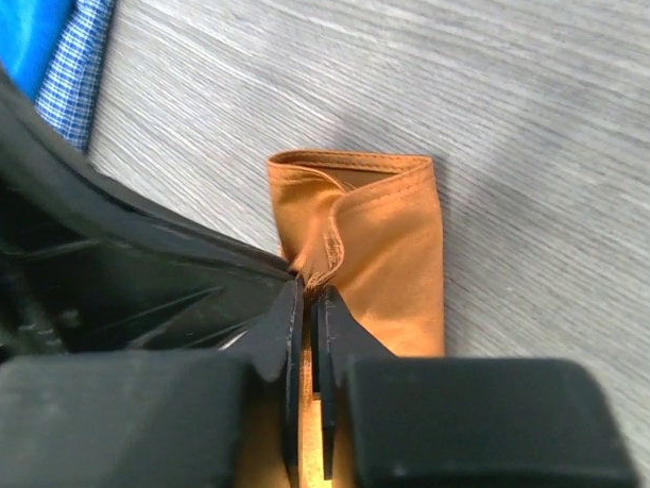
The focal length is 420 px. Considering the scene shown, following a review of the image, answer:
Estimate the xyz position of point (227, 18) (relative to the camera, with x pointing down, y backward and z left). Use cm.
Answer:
(-12.0, -21.9, 5.2)

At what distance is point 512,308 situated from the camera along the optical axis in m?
0.157

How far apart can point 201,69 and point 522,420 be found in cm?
24.8

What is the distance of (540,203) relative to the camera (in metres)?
0.148

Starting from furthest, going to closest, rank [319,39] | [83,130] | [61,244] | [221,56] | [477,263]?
[83,130] > [221,56] > [319,39] > [477,263] > [61,244]

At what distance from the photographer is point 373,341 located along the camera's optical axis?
0.300ft

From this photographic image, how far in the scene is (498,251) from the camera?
0.518 feet

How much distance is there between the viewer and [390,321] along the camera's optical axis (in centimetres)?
16.1

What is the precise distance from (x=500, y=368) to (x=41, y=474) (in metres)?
0.035

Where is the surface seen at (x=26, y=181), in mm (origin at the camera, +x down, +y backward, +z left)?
(-13, -84, 62)

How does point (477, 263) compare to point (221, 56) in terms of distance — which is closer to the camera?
point (477, 263)

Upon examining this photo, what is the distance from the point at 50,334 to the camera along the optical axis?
9.9cm

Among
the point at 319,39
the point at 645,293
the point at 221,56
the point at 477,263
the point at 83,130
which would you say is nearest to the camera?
the point at 645,293

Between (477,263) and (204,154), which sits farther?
(204,154)

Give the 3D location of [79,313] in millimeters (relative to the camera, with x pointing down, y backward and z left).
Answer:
(20, -117, 70)

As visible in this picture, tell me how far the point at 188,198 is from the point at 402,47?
0.499 ft

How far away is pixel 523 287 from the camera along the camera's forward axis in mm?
155

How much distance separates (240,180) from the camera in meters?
0.228

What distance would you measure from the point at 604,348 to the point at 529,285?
0.031m

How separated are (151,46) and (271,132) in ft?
0.375

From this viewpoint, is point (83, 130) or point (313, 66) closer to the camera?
point (313, 66)

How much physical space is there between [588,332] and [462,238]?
5.4cm

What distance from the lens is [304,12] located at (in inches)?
7.59
